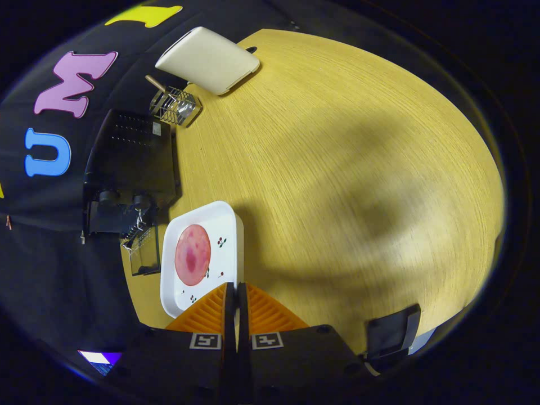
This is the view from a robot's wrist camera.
Prompt: What's the additional depth of the black toaster oven near (130, 169) compared with the light wooden table near (336, 169)?
Response: Around 5.8 centimeters

Prompt: Based on this photo, what's the distance between the light wooden table near (336, 169) and the black toaster oven near (130, 169)?
Response: Around 32.4 centimeters

Prompt: What distance is the spot at pixel (199, 330) from the camera at?
Response: Around 6.9 centimeters

Prompt: Of the spot at pixel (158, 334) and the spot at pixel (111, 188), which lies nearer to the camera?
Response: The spot at pixel (158, 334)

